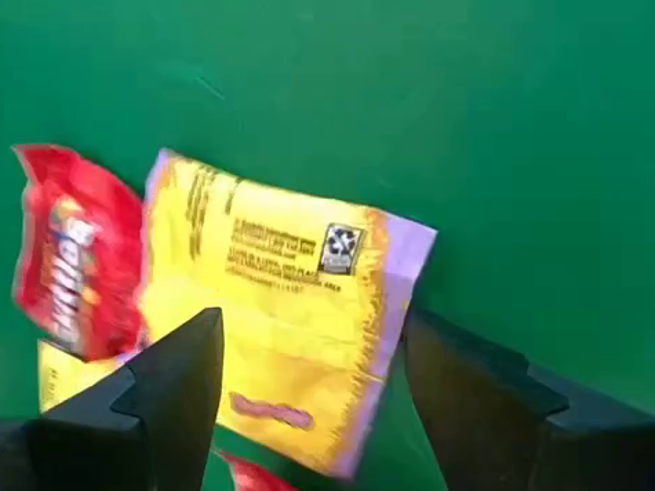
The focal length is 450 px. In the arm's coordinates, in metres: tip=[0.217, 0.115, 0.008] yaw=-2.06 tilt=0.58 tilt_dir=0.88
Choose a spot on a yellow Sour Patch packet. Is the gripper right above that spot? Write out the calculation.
Yellow Sour Patch packet: at (304, 261)
Going straight down, the gripper lands at: (324, 322)
Error right in the image: about -0.005 m
Error up in the image: about 0.016 m
Image right, in the arm's axes = (cos(yaw), sin(yaw)) = (cos(-2.06), sin(-2.06)) = (-0.470, -0.883)
Image up, in the arm's axes = (-sin(yaw), cos(yaw)) = (0.883, -0.470)
Move = error right * image right + error up * image up = -0.005 * (-0.470, -0.883) + 0.016 * (0.883, -0.470) = (0.016, -0.003) m
Target = tip + move = (0.217, 0.115) + (0.016, -0.003) = (0.233, 0.112) m
Length of the move = sqrt(0.016^2 + (-0.003)^2) = 0.016 m
Lined up (within 0.02 m)? 0.016 < 0.02, so yes
